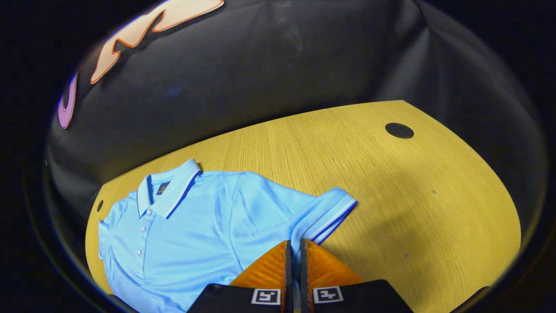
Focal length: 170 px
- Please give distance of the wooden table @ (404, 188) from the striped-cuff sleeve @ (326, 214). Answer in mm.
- 106 millimeters
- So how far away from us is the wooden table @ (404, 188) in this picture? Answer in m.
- 0.153 meters
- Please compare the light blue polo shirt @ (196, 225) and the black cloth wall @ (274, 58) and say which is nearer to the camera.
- The light blue polo shirt
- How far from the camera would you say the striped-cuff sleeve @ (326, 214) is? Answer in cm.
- 15.2 centimeters
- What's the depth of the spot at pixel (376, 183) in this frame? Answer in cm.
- 17.2 centimeters
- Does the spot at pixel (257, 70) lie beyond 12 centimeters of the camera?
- Yep
